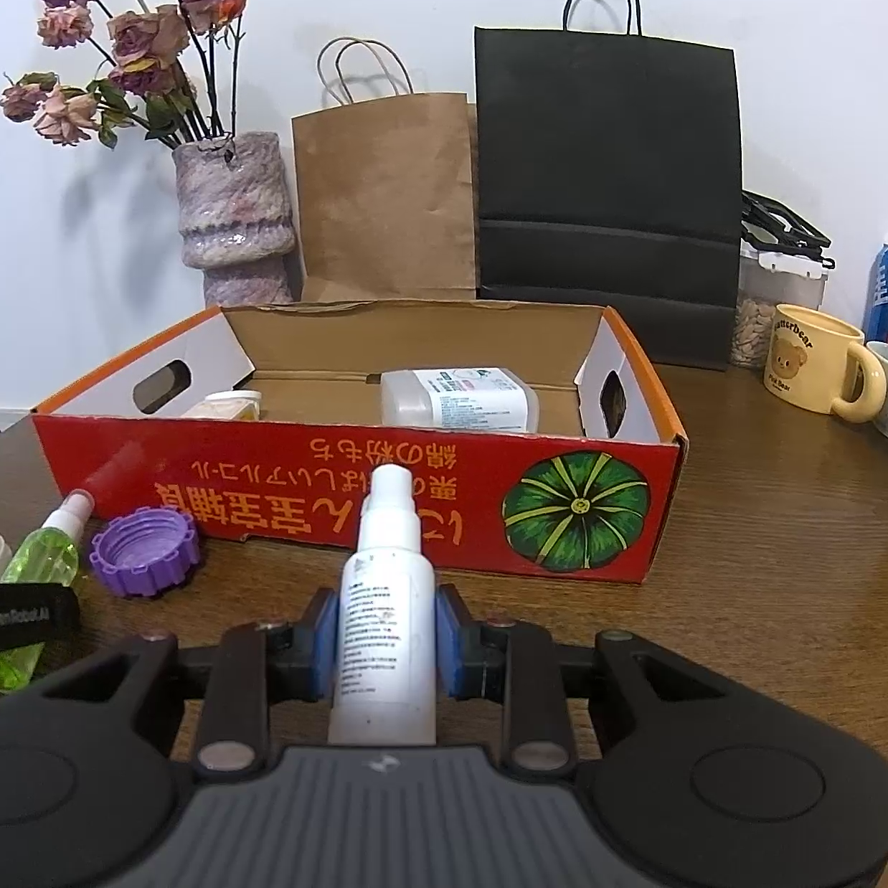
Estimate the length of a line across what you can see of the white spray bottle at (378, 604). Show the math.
Real span ≈ 2.5 cm
Edge pixels: (339, 604), (435, 605)
Apparent span = √((435 − 339)² + (605 − 604)²) = 96 px
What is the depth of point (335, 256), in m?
0.558
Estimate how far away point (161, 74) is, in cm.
37.3
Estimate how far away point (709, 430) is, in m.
0.338
